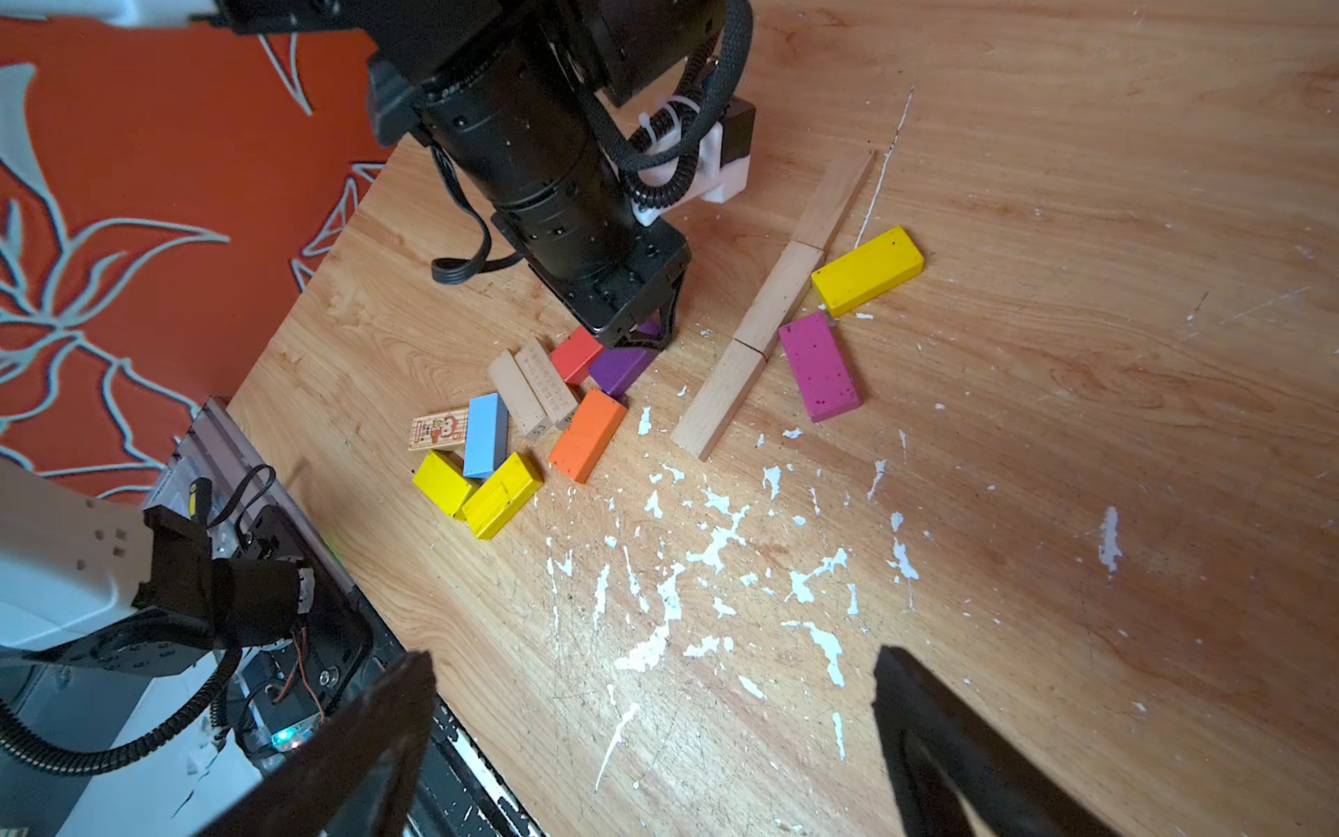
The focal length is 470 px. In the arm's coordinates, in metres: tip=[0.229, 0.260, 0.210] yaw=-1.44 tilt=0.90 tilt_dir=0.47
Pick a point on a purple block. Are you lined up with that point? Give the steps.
Purple block: at (620, 366)
Going straight down, the gripper lands at: (791, 632)
Gap right in the picture ≈ -0.104 m
Gap up in the picture ≈ 0.162 m
Picture right, in the arm's axes = (cos(yaw), sin(yaw)) = (cos(-1.44), sin(-1.44)) = (0.130, -0.991)
Picture up, in the arm's axes = (-sin(yaw), cos(yaw)) = (0.991, 0.130)
Move = gap right * picture right + gap up * picture up = -0.104 * (0.130, -0.991) + 0.162 * (0.991, 0.130) = (0.147, 0.124) m
Target = tip + move = (0.229, 0.260) + (0.147, 0.124) = (0.376, 0.384) m
Length of the move = sqrt(0.147^2 + 0.124^2) = 0.192 m
Lined up (within 0.02 m)? 0.192 >= 0.02, so no
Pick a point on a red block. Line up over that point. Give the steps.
Red block: at (575, 354)
Going straight down, the gripper lands at: (791, 632)
Gap right in the picture ≈ -0.140 m
Gap up in the picture ≈ 0.177 m
Picture right, in the arm's axes = (cos(yaw), sin(yaw)) = (cos(-1.44), sin(-1.44)) = (0.130, -0.991)
Picture up, in the arm's axes = (-sin(yaw), cos(yaw)) = (0.991, 0.130)
Move = gap right * picture right + gap up * picture up = -0.140 * (0.130, -0.991) + 0.177 * (0.991, 0.130) = (0.157, 0.162) m
Target = tip + move = (0.229, 0.260) + (0.157, 0.162) = (0.386, 0.422) m
Length of the move = sqrt(0.157^2 + 0.162^2) = 0.226 m
Already lined up (within 0.02 m)? 0.226 >= 0.02, so no
